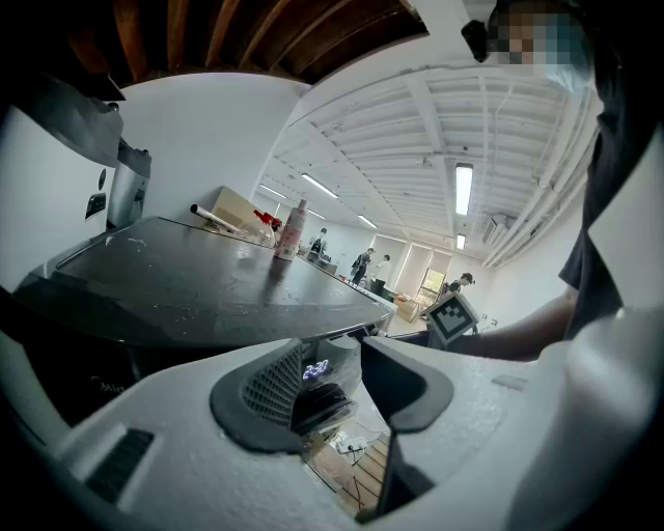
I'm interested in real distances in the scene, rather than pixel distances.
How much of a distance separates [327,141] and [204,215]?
2556 millimetres

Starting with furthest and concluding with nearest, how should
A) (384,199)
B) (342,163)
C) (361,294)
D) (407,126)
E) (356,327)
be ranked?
(384,199), (342,163), (407,126), (361,294), (356,327)

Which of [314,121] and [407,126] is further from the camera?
[314,121]

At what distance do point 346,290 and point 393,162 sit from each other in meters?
2.69

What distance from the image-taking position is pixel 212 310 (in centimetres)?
12.6

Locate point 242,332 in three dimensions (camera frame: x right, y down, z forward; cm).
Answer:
(-7.9, 6.0, 11.9)

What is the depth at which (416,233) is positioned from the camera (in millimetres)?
4251

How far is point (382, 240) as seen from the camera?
4636 mm

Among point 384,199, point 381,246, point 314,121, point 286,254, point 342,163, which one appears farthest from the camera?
point 381,246

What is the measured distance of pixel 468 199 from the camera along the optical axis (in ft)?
5.52

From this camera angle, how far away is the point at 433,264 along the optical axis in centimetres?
411.0

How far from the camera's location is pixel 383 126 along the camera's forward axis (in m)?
1.58

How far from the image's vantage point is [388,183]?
2.96 m

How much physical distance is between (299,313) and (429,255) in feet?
15.80

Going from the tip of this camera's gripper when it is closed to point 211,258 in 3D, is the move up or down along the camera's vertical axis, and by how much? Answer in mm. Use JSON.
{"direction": "up", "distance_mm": 62}

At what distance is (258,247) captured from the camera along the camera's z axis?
561 millimetres

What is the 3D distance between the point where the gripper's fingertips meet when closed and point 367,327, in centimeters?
16.7

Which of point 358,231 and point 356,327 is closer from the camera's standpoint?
point 356,327

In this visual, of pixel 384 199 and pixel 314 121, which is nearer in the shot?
pixel 314 121

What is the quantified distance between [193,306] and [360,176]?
3.54 metres

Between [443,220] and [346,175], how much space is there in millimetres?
2617

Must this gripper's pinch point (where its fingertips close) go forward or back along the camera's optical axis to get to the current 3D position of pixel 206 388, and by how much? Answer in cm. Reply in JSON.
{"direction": "back", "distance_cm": 6.8}

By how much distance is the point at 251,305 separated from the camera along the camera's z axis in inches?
6.62

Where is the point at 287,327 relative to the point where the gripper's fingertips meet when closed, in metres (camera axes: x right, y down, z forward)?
(-0.057, 0.015, 0.047)

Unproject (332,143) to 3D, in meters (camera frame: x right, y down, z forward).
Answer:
(-0.020, -2.067, 2.323)

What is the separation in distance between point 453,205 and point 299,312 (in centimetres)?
334.0

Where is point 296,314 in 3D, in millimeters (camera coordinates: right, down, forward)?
(-47, 65, 190)
